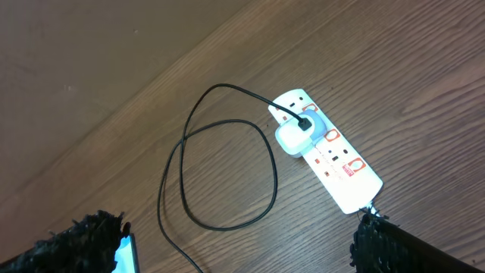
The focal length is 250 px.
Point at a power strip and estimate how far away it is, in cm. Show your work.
Position in the image: (347, 177)
Edges: (307, 163), (343, 136)
Size in the image = sqrt((343 - 307)**2 + (163 - 136)**2) = 45 px
True size ~ 6.5 cm
Depth = focal length * true size / size in the image = 250 * 6.5 / 45 = 36.1 cm
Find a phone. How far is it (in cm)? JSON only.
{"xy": [125, 254], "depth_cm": 46.5}
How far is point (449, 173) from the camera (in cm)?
31.0
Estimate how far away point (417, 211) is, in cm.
31.1
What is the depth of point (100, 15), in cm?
43.4
